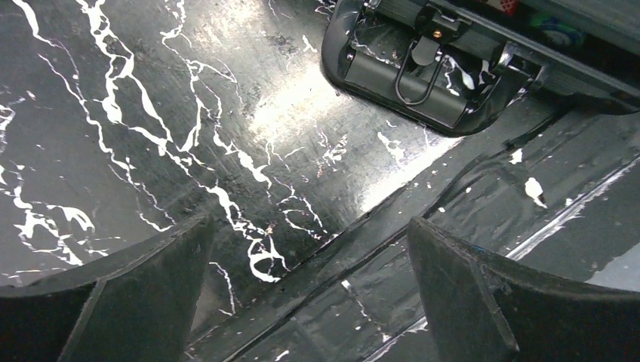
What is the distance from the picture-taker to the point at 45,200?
0.830 ft

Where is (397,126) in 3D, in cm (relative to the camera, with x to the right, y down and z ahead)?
(6.5, -4.5, 25.4)

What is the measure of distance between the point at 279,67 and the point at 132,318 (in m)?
0.209

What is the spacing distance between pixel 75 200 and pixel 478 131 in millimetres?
313

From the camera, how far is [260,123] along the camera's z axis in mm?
253

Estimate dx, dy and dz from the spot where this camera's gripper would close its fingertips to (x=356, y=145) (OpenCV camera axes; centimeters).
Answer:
(3.5, -4.8, 10.5)

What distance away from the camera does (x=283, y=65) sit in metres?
0.251

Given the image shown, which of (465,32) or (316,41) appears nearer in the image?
(465,32)

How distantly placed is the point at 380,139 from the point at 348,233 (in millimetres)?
78

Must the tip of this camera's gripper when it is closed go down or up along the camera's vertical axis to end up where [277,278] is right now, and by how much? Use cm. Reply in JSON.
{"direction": "down", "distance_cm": 5.7}

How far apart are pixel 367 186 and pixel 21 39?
0.951 feet

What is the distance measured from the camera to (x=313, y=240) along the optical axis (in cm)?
25.6

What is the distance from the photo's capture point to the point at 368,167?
0.255 meters

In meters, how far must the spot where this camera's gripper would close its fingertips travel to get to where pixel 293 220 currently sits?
0.108

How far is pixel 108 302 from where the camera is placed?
7.5 centimetres

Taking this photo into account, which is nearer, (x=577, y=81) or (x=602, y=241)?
(x=577, y=81)

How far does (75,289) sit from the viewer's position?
6.5 cm

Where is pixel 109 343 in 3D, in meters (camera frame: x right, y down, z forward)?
(-0.048, 0.037, 0.075)

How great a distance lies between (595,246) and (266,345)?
0.277 metres

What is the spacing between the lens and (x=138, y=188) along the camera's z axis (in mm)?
254

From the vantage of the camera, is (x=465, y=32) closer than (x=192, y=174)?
Yes

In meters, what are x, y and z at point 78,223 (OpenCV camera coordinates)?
(-0.186, 0.031, 0.254)

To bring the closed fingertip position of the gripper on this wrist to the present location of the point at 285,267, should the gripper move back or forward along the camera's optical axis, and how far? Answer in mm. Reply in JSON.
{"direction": "forward", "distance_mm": 107}

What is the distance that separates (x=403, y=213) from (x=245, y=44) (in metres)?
0.181

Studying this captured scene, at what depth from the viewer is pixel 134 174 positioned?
0.253 m
